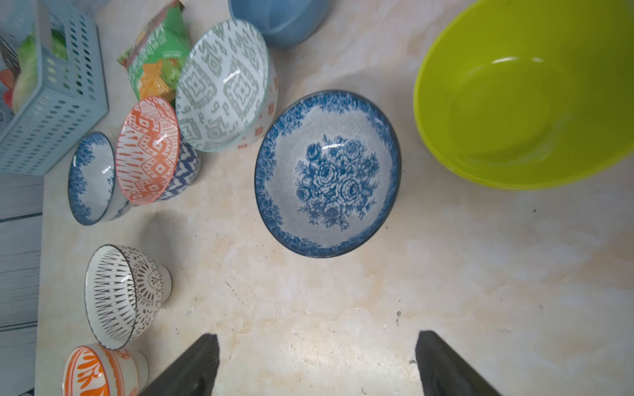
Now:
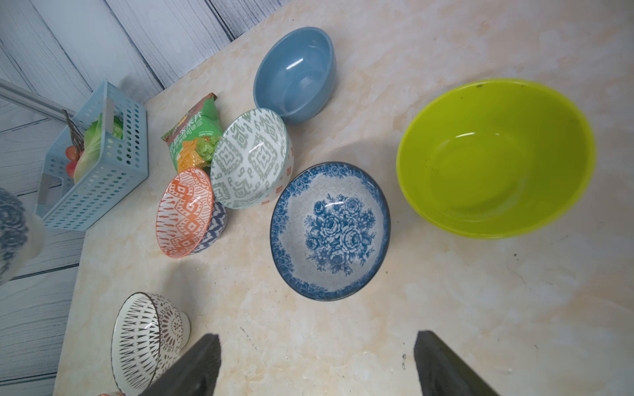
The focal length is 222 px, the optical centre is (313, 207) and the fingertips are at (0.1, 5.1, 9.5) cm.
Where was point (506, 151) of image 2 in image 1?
[549, 84]
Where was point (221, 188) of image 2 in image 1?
[189, 125]
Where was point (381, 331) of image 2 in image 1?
[376, 288]
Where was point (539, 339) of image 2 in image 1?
[545, 300]
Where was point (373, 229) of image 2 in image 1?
[375, 178]
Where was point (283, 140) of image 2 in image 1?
[265, 68]
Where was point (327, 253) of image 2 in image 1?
[320, 205]
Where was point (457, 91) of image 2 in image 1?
out of view
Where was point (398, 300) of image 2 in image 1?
[397, 257]
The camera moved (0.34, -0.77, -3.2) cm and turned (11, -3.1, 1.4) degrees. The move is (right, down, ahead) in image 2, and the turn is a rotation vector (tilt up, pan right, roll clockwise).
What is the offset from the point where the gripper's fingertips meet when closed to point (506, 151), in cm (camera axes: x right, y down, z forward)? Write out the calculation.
In image 1: (549, 84)
Lens distortion: small
Without the rotation = (549, 84) rotated by (-11, 3.1, -1.4) degrees = (551, 124)
Shift in x = 551 - 506 = 45 px
Pixels from centre = 551 - 313 = 238 px
Depth = (focal length * move right - pixels from centre * move ahead) / shift = (222 * 0.34 - 238 * (-3.2)) / 45 = (75.48 - (-761.6)) / 45 = 837.08 / 45 = 18.6 cm
Right of the camera ≈ 16.1 cm
Down from the camera ≈ -4.4 cm
Offset = (right, down, depth) - fingertips = (16.1, -4.4, 18.6) - (0.1, 5.1, 9.5) = (16.0, -9.5, 9.1) cm
Between the fingers? no
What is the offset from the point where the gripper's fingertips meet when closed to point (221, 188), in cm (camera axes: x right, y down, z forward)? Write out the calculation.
In image 1: (189, 125)
Lens distortion: small, but non-square pixels can throw off triangulation
Depth by eye ≈ 28.3 cm
Right of the camera ≈ -11.8 cm
Down from the camera ≈ -2.2 cm
Offset = (right, down, depth) - fingertips = (-11.8, -2.2, 28.3) - (0.1, 5.1, 9.5) = (-11.9, -7.3, 18.8) cm
Between the fingers? no
